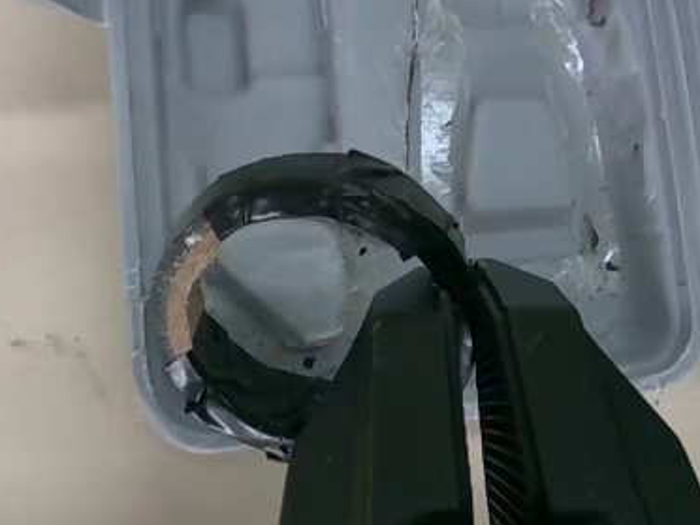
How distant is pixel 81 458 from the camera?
158 mm

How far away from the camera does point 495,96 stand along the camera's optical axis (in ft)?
0.56

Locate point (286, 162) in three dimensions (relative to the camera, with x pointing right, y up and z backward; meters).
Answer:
(-0.008, 0.012, -0.090)

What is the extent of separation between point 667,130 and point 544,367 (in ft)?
0.38

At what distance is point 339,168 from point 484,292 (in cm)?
2.3

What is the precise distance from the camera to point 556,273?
0.17m

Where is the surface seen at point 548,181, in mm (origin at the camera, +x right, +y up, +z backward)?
(46, 19, -171)

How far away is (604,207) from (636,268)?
1.6 centimetres

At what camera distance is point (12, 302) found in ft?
0.52

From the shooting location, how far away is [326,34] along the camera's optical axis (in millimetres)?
162

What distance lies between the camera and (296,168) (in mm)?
89

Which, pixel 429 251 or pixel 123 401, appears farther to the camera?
pixel 123 401

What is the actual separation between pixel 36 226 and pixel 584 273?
12.2 cm

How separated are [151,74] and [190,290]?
0.08 metres

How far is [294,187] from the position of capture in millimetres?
88

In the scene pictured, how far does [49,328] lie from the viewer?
0.523 feet

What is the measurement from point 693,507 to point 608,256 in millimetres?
117

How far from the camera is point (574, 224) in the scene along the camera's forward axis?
0.17 metres

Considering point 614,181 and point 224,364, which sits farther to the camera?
point 614,181

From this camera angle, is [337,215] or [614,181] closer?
[337,215]

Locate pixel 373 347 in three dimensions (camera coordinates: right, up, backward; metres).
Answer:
(0.002, -0.009, -0.076)
